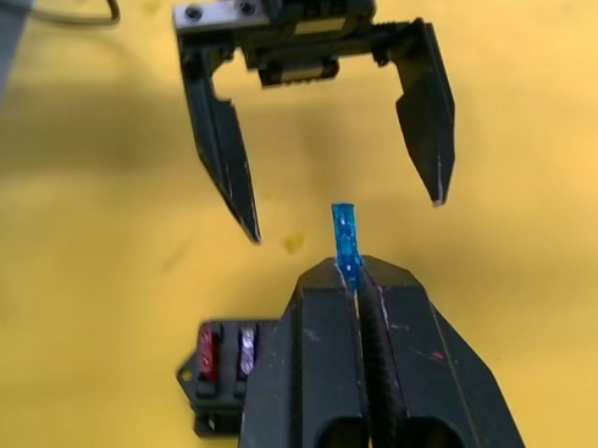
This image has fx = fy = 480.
Looking through the camera, the small teal fuse seen at (x=343, y=239) is about 0.100 metres away.
The photo places the spot at (x=403, y=286) at a depth of 0.077 metres.
Checking the spot at (x=361, y=48) against the spot at (x=270, y=404), the farther from the camera turns out to be the spot at (x=361, y=48).
The estimated depth of the spot at (x=169, y=244) from the camera is 0.247 metres.
The 3D distance between the small teal fuse seen at (x=343, y=239) and the spot at (x=169, y=244) comes to 0.165 metres.
